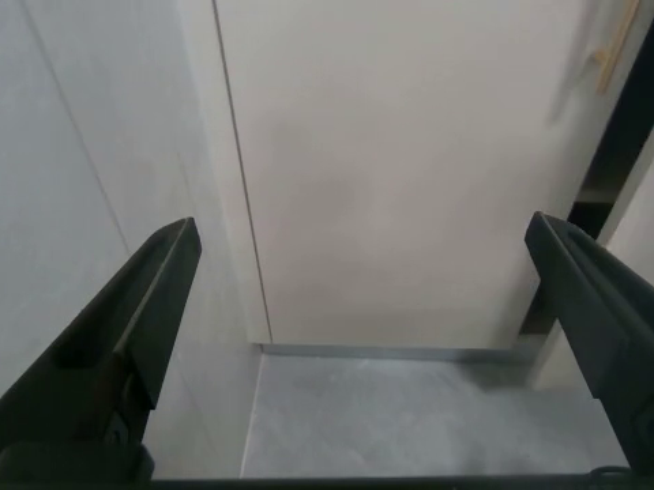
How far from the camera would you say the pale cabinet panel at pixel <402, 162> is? 0.520 m
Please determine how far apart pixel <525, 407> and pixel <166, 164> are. 0.756 m
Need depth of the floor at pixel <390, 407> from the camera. 0.807 m
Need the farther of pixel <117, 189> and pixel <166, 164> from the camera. Pixel <166, 164>
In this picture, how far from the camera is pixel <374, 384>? 0.827 m
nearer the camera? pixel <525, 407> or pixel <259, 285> Pixel <259, 285>
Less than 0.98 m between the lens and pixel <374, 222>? Yes
